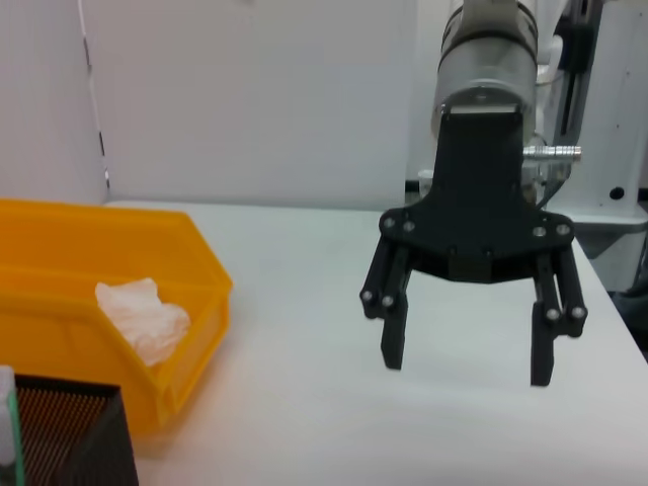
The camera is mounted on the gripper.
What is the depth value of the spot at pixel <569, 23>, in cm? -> Depth: 185.5cm.
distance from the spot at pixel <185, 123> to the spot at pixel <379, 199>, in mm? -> Estimated: 270mm.
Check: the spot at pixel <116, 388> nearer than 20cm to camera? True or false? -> False
